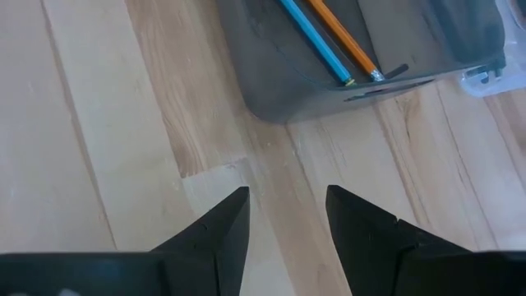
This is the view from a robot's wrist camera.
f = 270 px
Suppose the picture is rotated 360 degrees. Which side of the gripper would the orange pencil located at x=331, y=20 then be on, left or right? right
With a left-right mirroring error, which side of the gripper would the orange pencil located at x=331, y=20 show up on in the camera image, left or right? left
